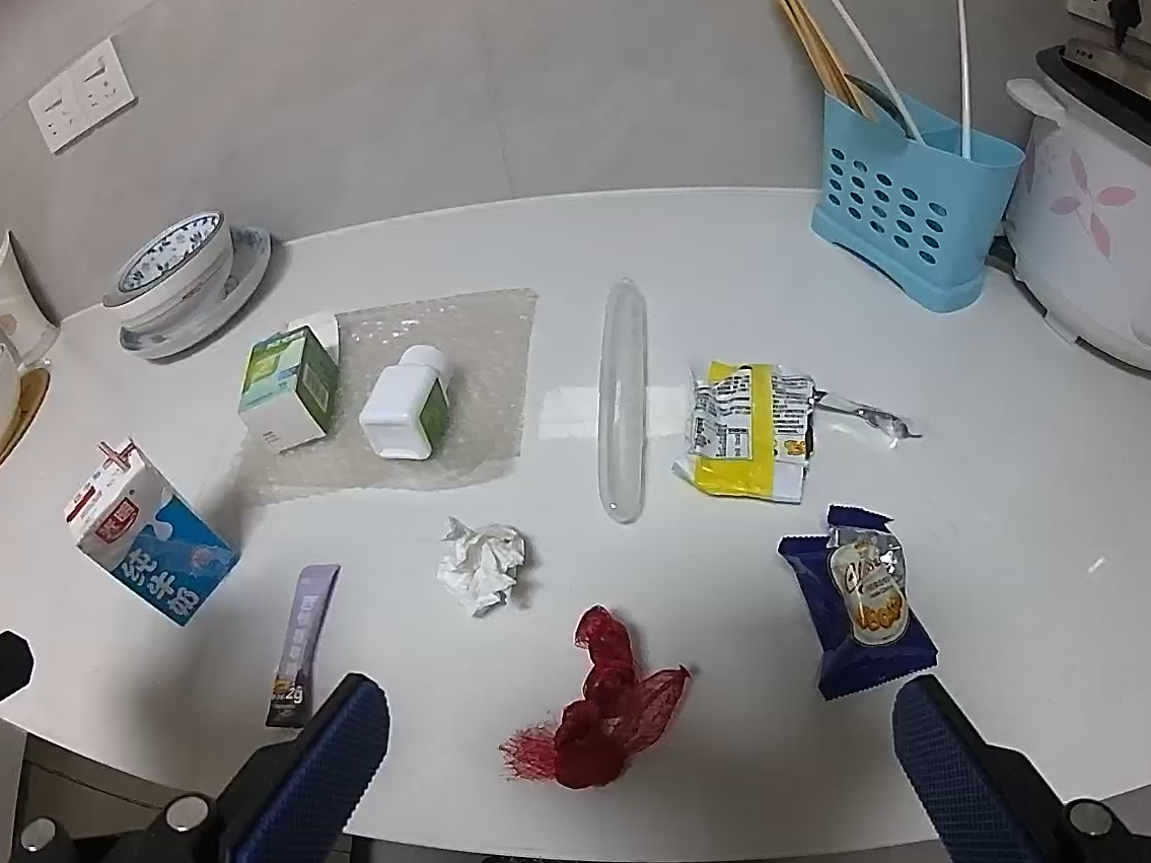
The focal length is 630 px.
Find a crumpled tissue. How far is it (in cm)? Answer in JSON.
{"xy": [484, 563], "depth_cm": 31.4}
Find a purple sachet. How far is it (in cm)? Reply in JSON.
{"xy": [303, 647], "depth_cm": 30.8}
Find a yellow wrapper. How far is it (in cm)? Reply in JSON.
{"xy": [747, 441], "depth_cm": 35.3}
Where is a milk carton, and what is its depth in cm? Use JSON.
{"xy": [151, 548], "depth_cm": 27.9}
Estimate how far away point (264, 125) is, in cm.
44.0
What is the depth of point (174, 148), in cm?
43.4
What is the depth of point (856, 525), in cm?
30.3
